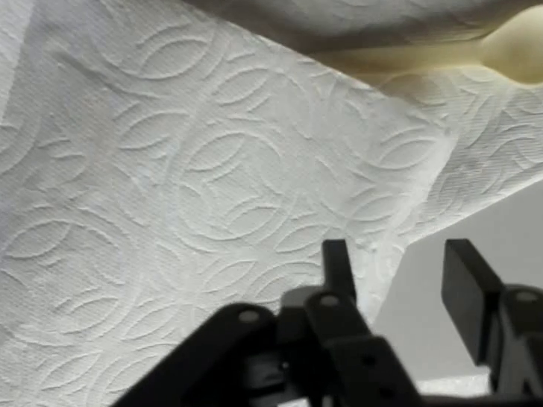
In this picture, how far from the camera is the spot at pixel (x=444, y=364)? Answer in a sentence. Answer: The spot at pixel (x=444, y=364) is at a depth of 30.7 centimeters.
what depth is the pale spoon near (x=529, y=45) at
Answer in a sentence. Answer: Along the camera's viewing axis, the pale spoon near (x=529, y=45) is 24.8 centimeters out.
Is it more than 10 centimeters from the camera to the spot at pixel (x=154, y=329)? True or false? Answer: True
Guess how far the spot at pixel (x=330, y=48) is from the lens. Answer in a sentence. Answer: In camera coordinates, the spot at pixel (x=330, y=48) has a depth of 22.5 centimeters.
